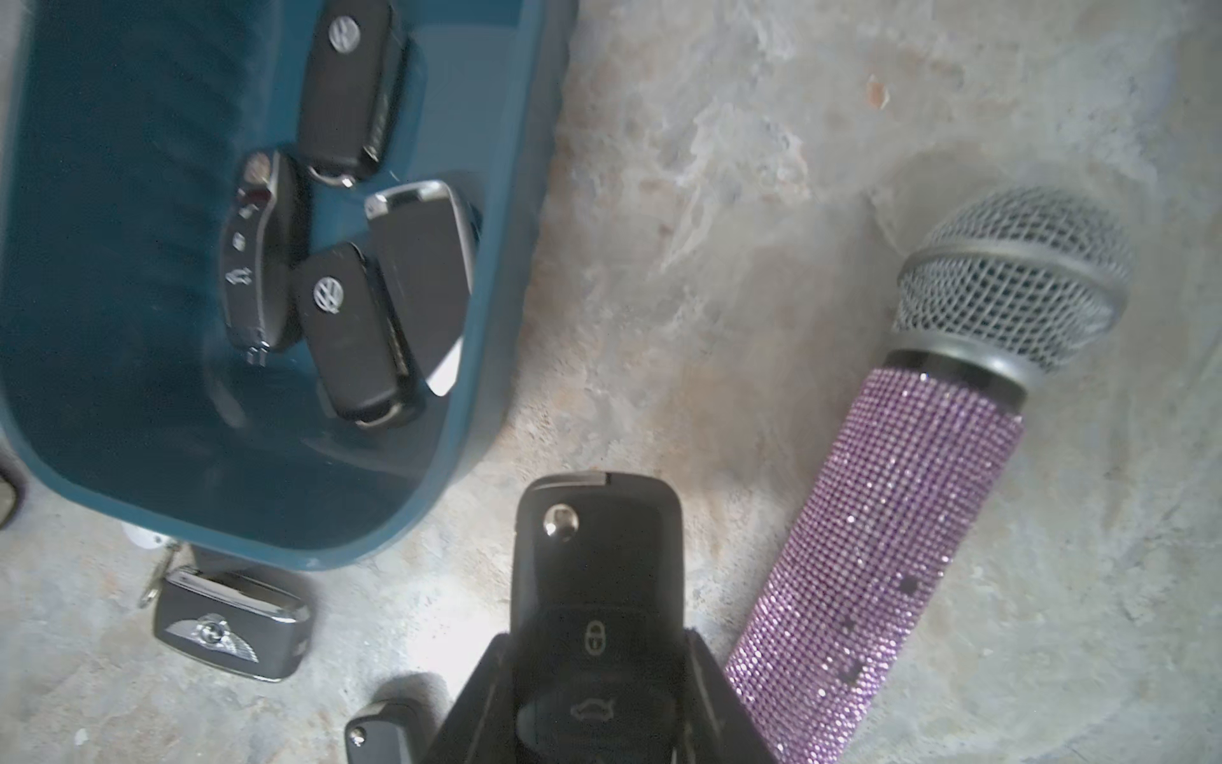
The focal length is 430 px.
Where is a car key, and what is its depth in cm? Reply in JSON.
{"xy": [265, 232], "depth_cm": 17.5}
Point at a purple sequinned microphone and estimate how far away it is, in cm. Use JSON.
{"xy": [1016, 277], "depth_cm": 11.2}
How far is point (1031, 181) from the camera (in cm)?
15.2
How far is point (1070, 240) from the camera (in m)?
0.108
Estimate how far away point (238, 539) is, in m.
0.125
